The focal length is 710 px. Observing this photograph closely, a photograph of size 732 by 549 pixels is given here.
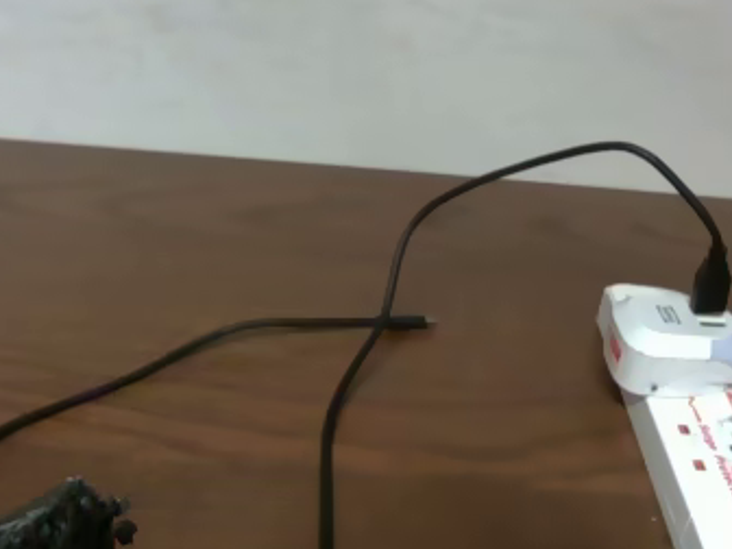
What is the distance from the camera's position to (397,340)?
405mm

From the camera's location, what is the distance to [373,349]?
397 mm

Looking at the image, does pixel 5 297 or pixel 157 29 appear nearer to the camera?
pixel 5 297

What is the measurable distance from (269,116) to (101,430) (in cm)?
33.6

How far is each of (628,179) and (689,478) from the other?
36.2 cm

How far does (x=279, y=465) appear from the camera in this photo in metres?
0.322

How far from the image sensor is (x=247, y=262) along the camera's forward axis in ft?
1.559

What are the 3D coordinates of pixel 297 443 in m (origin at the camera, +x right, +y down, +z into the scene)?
(-0.031, 0.079, 0.334)

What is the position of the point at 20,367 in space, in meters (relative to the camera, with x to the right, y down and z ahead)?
(-0.176, 0.048, 0.381)

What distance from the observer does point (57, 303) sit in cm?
43.0

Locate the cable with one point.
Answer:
(327,473)

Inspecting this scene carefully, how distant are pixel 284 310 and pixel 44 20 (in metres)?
0.346

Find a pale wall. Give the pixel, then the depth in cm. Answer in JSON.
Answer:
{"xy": [401, 18], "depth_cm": 55.1}

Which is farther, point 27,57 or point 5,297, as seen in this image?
point 27,57

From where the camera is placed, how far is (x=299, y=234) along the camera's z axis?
510 mm

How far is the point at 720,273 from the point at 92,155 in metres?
0.502

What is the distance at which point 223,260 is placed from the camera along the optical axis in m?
0.475

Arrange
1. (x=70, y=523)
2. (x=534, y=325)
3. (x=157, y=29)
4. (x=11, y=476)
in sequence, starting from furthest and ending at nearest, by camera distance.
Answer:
1. (x=157, y=29)
2. (x=534, y=325)
3. (x=11, y=476)
4. (x=70, y=523)

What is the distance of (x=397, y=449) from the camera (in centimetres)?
33.2
